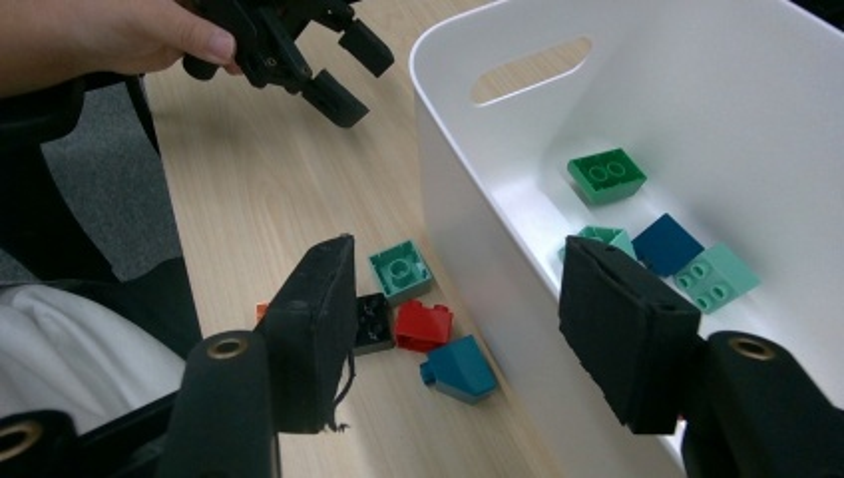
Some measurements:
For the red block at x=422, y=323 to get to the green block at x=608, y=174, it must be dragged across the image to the right.
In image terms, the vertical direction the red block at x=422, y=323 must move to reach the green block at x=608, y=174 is up.
